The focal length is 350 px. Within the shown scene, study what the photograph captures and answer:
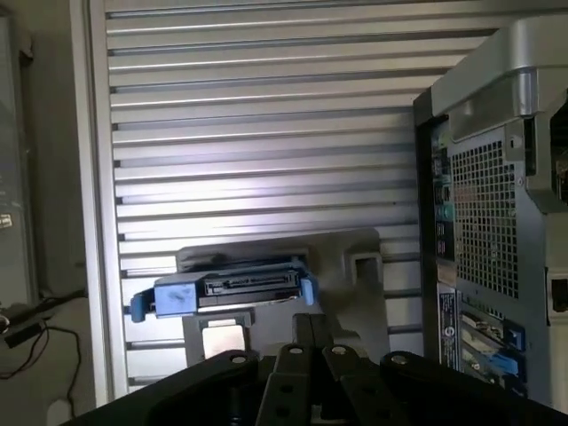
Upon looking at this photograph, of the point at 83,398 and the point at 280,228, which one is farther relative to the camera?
the point at 83,398

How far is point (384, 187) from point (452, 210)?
0.076 meters

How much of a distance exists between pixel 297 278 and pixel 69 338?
4.311 feet

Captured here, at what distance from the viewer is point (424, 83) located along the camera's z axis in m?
0.371

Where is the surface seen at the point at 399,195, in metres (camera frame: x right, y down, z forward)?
(0.125, -0.023, 0.374)

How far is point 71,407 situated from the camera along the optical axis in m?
1.217

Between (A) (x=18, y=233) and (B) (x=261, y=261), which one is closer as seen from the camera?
(B) (x=261, y=261)

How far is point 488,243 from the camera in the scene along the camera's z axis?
26.7 cm

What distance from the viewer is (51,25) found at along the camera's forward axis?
1221 mm

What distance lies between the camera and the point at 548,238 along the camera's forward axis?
0.681ft

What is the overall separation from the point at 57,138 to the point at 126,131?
3.489ft

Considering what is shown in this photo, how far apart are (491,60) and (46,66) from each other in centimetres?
145.6

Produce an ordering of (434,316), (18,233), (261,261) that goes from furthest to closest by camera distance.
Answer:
(18,233), (434,316), (261,261)

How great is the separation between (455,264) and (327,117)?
0.193 metres

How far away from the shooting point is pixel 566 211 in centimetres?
20.8

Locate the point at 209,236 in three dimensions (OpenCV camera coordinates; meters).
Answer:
(-0.079, 0.021, 0.375)

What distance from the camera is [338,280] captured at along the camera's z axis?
0.370 metres

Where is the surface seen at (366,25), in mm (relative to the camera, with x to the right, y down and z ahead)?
(88, -205, 370)

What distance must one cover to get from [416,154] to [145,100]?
295 mm

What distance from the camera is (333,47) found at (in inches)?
14.61

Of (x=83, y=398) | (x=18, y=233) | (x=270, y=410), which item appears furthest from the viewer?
(x=83, y=398)

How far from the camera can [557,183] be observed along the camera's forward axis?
22.4 centimetres

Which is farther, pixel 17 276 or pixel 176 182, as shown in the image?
pixel 17 276
